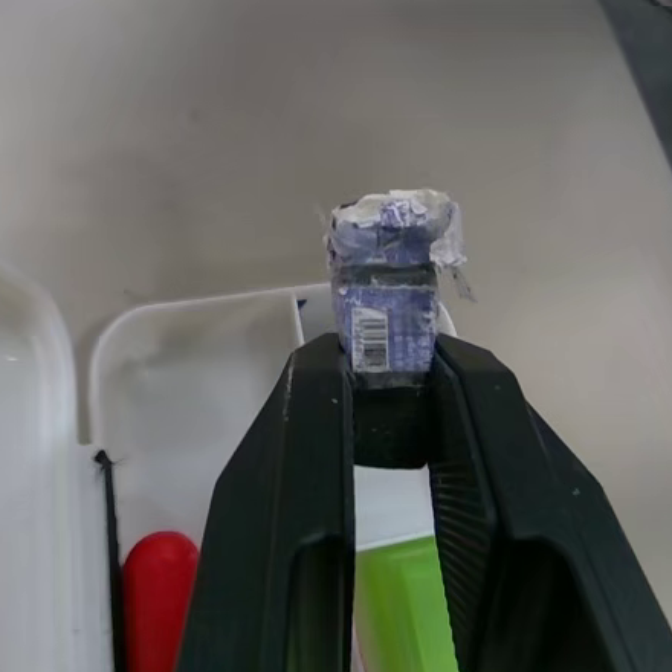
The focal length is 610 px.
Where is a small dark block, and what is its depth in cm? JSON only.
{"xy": [387, 304], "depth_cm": 8.8}
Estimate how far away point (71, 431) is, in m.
0.146
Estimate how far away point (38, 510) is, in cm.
13.7
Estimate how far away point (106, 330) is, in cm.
15.7
